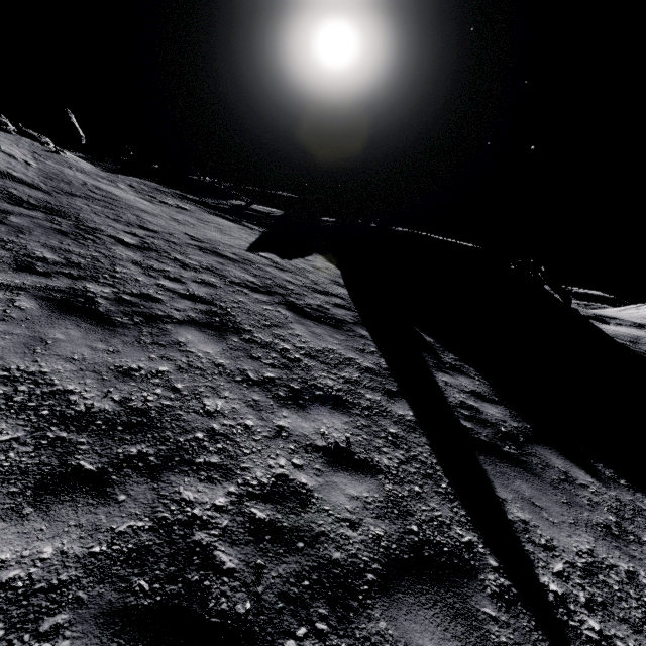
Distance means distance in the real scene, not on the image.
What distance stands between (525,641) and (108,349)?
4.63 m

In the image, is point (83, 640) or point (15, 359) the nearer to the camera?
point (83, 640)

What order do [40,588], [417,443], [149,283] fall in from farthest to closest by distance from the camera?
[149,283] > [417,443] > [40,588]

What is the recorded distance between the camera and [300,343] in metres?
5.73

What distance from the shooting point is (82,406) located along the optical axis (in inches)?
114

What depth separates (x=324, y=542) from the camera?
2.49 m

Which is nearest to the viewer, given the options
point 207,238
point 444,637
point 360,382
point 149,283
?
point 444,637

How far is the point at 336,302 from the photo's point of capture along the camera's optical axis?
9234 millimetres

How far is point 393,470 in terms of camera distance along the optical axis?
351 centimetres

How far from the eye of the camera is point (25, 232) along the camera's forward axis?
6.20 m

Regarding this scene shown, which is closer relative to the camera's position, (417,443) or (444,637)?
(444,637)

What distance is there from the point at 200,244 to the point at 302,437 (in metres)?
8.36

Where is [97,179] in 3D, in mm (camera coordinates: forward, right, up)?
(15109, -10553, 6728)

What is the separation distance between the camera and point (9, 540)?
1854 millimetres

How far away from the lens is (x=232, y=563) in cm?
213

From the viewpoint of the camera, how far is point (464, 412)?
17.9ft

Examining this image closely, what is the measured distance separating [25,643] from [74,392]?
194 cm

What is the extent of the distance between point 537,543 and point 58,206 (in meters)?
12.0

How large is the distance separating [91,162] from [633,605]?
32.1 metres

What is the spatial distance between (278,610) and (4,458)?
213cm

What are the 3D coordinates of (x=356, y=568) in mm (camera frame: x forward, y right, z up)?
(2385, 250, -1815)

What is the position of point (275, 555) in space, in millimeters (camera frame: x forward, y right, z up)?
(2271, -337, -1636)

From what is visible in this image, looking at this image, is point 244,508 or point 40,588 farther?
point 244,508
